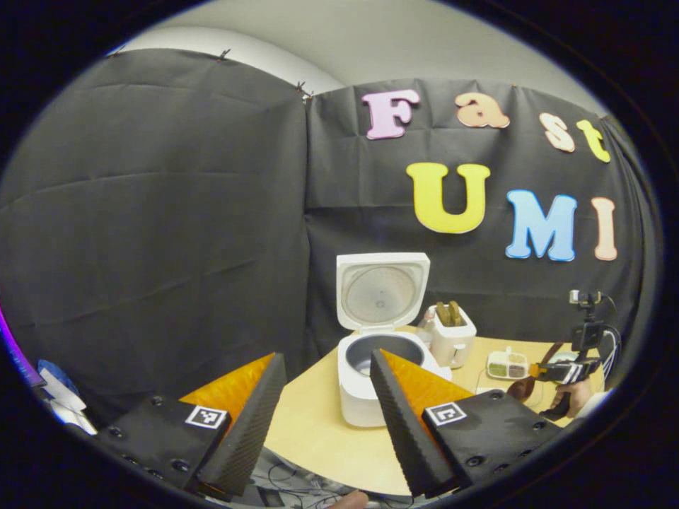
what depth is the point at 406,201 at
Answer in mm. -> I'd estimate 982 mm.
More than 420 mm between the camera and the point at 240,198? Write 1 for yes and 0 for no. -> 1
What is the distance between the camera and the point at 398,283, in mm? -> Roughly 625 mm from the viewpoint.
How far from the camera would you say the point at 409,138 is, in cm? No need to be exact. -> Looks like 92 cm.
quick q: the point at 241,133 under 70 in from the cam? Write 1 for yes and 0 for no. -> 1
